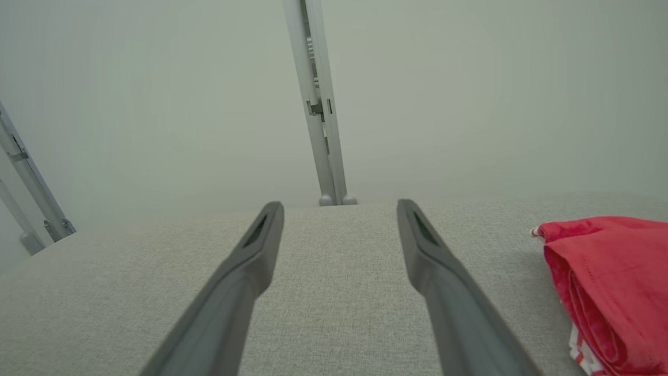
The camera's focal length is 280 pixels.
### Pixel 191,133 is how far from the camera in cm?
79.8 cm

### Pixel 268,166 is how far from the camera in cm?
80.9 cm

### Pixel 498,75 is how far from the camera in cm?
61.3 cm

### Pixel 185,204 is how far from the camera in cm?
90.8 cm

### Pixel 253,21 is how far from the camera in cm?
65.3 cm

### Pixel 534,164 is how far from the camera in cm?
68.0 cm

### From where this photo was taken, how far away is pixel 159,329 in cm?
28.1 cm

